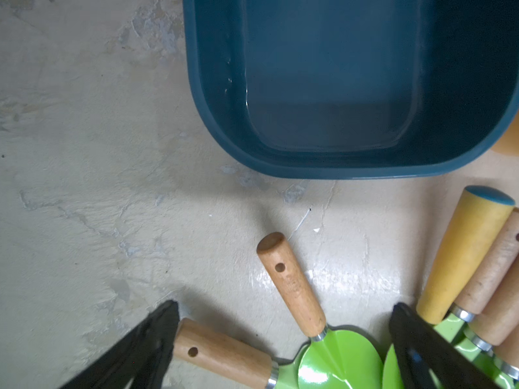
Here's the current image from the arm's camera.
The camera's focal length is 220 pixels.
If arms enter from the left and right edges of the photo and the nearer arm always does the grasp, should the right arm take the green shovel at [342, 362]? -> Yes.
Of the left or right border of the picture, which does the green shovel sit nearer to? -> Right.
